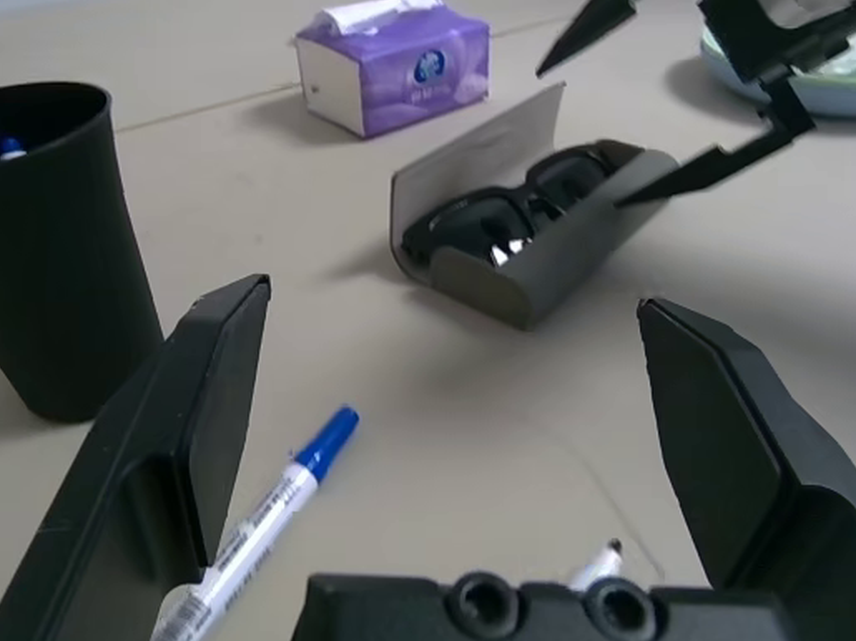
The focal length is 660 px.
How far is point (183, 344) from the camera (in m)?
0.096
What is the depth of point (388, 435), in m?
0.261
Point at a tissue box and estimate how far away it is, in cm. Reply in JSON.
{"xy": [391, 60], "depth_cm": 46.1}
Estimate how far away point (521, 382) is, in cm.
28.0
